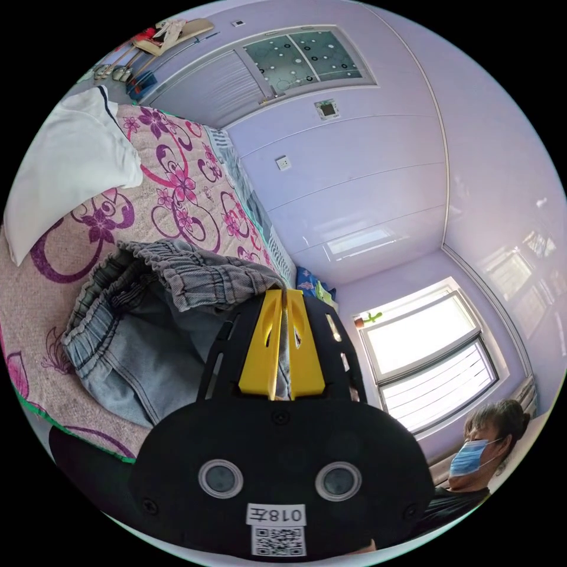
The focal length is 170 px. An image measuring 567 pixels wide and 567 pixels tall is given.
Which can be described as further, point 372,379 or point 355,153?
point 372,379

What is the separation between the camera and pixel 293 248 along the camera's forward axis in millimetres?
2088

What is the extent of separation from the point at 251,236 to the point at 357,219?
1.467 meters

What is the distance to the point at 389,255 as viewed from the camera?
7.271 ft

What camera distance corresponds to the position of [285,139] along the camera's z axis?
1214mm

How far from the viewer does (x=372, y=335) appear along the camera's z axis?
1967 millimetres

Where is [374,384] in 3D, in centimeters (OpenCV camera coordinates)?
(101.7, 109.1, 153.3)

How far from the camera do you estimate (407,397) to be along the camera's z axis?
1.420 metres

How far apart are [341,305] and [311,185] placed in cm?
165.7

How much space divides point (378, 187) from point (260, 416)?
2216 mm

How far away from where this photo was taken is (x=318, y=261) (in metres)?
2.240

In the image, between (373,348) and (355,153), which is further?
(373,348)

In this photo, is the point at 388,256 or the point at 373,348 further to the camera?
the point at 388,256

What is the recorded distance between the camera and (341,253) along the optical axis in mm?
2166

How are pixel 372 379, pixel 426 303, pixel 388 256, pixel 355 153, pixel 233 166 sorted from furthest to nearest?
pixel 388 256, pixel 426 303, pixel 372 379, pixel 355 153, pixel 233 166

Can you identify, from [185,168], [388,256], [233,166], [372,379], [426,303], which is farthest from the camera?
[388,256]

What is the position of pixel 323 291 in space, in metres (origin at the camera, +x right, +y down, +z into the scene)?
(0.505, 0.047, 2.114)

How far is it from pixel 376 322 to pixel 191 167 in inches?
97.37

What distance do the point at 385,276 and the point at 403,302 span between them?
1.709ft

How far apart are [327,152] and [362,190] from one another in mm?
593

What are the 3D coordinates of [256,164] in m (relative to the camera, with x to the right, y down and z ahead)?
(-0.288, -1.222, 1.370)

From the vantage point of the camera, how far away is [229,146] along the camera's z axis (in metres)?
1.079

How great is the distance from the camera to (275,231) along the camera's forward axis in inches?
71.53
